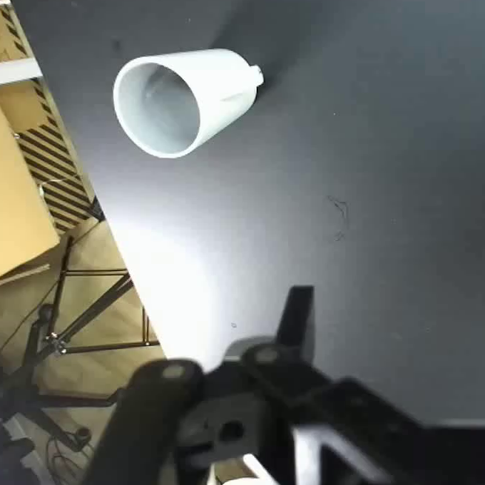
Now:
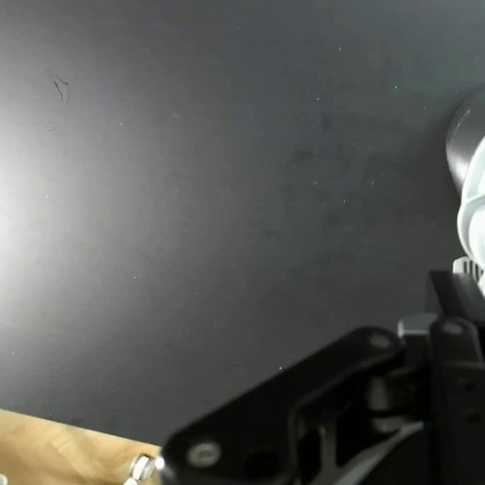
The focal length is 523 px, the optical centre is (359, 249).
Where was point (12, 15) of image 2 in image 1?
[293, 164]
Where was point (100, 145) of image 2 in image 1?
[380, 239]
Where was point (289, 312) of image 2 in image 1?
out of view
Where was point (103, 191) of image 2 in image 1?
[389, 272]
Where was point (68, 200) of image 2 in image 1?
[362, 285]
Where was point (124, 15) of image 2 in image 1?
[381, 139]
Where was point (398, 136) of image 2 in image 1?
out of view
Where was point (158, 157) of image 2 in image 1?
[430, 237]
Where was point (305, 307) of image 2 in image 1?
out of view
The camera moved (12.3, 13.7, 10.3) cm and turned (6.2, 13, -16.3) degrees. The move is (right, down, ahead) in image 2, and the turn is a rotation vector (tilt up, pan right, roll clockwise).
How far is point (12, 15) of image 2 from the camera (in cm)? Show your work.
Match in image 1: (293, 164)
Lens distortion: small
Without the rotation = (293, 164) rotated by (-6.2, -13, 16.3) degrees = (190, 185)
Shift in x = 190 - 12 = 178 px
Pixels from centre = 190 - 359 = -169 px
Depth = (focal length * move right - pixels from centre * move ahead) / shift = (523 * 12.3 - (-169) * 10.3) / 178 = (6432.9 - (-1740.7)) / 178 = 8173.6 / 178 = 45.9 cm
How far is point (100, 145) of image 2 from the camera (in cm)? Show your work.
Match in image 1: (380, 239)
Lens distortion: small
Without the rotation = (380, 239) rotated by (-6.2, -13, 16.3) degrees = (255, 285)
Shift in x = 255 - 100 = 155 px
Pixels from centre = 255 - 359 = -104 px
Depth = (focal length * move right - pixels from centre * move ahead) / shift = (523 * 12.3 - (-104) * 10.3) / 155 = (6432.9 - (-1071.2)) / 155 = 7504.1 / 155 = 48.4 cm
